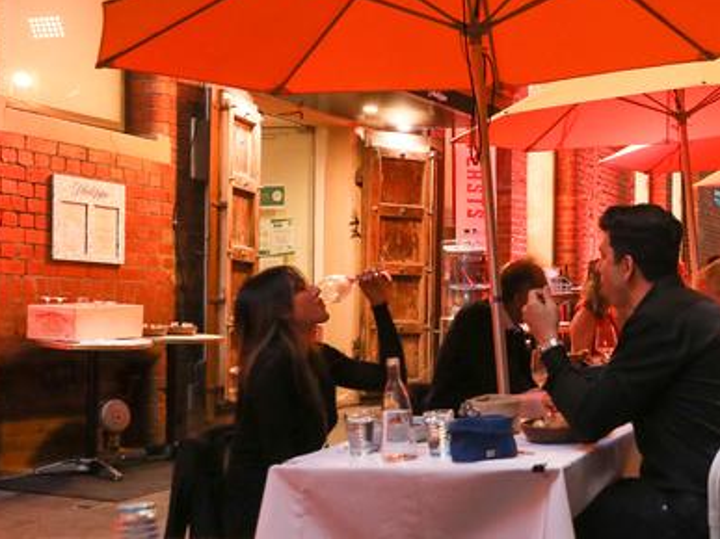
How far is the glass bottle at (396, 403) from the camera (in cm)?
409.8
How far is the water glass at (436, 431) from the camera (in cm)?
416.0
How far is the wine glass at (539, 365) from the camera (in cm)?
745.3
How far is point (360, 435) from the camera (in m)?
4.141
